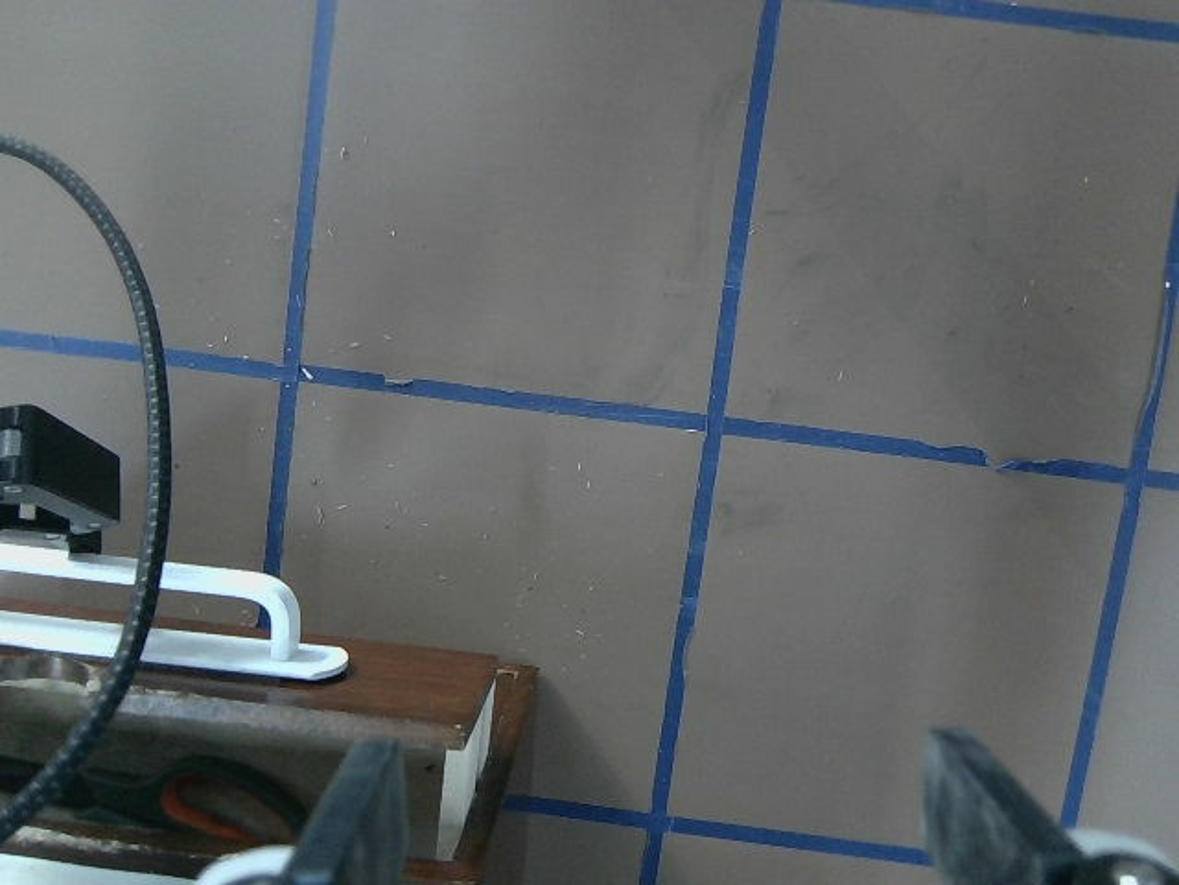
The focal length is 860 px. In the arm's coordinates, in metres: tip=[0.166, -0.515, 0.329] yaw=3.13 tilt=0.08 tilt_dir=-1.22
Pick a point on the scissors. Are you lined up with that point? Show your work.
Scissors: at (214, 797)
Going straight down, the gripper lands at: (636, 529)
Error right in the picture ~ -0.183 m
Error up in the picture ~ -0.093 m
Picture right, in the arm's axes = (cos(yaw), sin(yaw)) = (cos(3.13), sin(3.13)) = (-1.000, 0.012)
Picture up, in the arm's axes = (-sin(yaw), cos(yaw)) = (-0.012, -1.000)
Move = error right * picture right + error up * picture up = -0.183 * (-1.000, 0.012) + (-0.093) * (-0.012, -1.000) = (0.184, 0.091) m
New position = tip + move = (0.166, -0.515) + (0.184, 0.091) = (0.350, -0.424) m
Length of the move = sqrt(0.184**2 + 0.091**2) = 0.205 m
Lined up (within 0.02 m)? 0.205 >= 0.02, so no
